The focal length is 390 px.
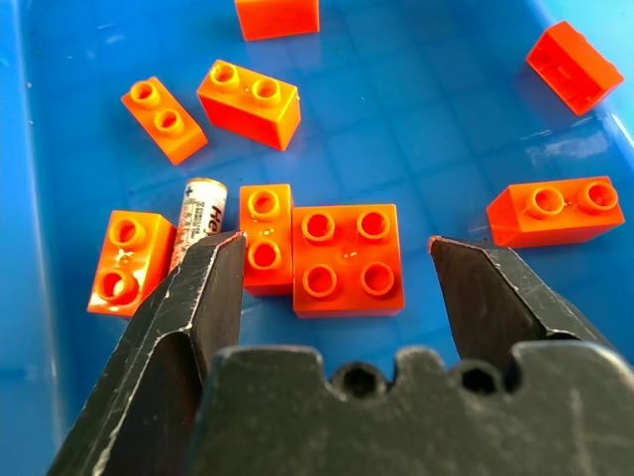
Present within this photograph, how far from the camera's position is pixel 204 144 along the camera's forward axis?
14.4cm

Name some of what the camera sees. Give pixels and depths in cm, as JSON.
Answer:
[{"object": "blue bin", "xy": [436, 120], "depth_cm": 14.4}]

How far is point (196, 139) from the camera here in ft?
0.46

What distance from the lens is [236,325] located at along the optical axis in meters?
0.10

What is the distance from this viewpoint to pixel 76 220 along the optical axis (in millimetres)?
131

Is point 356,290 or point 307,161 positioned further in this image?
point 307,161

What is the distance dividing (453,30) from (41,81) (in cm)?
16.7

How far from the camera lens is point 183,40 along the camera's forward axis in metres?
0.16

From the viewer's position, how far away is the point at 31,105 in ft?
0.49

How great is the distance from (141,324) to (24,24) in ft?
0.58

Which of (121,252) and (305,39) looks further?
(305,39)

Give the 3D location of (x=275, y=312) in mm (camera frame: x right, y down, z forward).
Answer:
(-11, 24, 124)

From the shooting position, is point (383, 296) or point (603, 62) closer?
point (383, 296)

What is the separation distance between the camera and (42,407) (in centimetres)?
10.7

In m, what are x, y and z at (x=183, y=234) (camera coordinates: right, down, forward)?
(-0.039, -0.001, 0.119)

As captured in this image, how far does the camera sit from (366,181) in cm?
13.7

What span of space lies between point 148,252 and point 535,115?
144 millimetres
